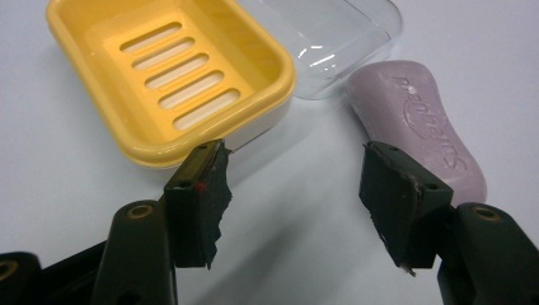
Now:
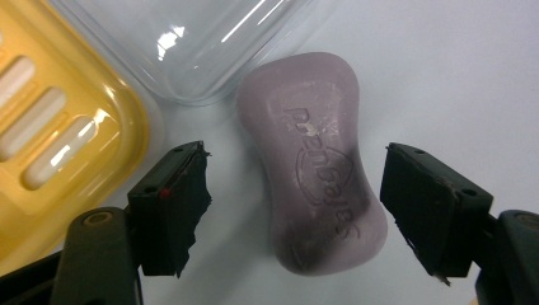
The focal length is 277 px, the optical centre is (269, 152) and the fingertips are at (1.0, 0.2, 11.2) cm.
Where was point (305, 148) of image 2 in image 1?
[409, 100]
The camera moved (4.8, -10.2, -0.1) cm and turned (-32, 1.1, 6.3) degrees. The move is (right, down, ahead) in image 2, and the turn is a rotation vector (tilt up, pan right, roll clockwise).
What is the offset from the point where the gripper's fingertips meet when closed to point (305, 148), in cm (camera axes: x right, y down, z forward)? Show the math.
Match in image 1: (409, 100)
Lens distortion: small
Corrected for the turn = (409, 100) rotated by (32, -1.1, -6.3) degrees = (432, -124)
Parallax in y = -124 - 148 = -272 px
Pixels from centre = -124 - 152 = -276 px
Depth = (focal length * move down - pixels from centre * move ahead) / parallax = (277 * (-10.2) - (-276) * (-0.1)) / (-272) = (-2825.4 - 27.6) / (-272) = -2853 / (-272) = 10.5 cm
Right of the camera = (x - centre x) * depth / focal length = (305 - 269) * 10.5 / 277 = 1.4 cm
Down from the camera = (y - centre y) * depth / focal length = (148 - 152) * 10.5 / 277 = -0.2 cm
From the fingertips = (right, down, depth) - fingertips = (1.4, -0.2, 10.5) - (1.0, 0.2, 11.2) = (0.4, -0.4, -0.7) cm
Between the fingers? yes
